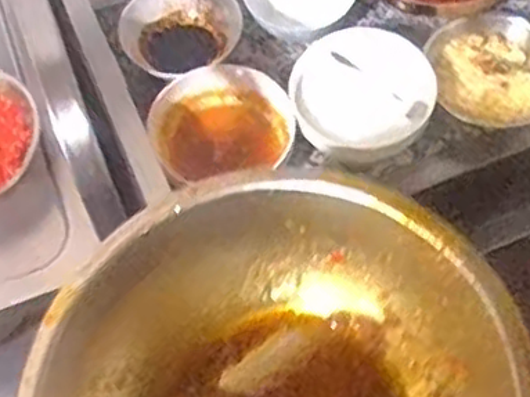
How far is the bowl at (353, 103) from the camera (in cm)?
86.4
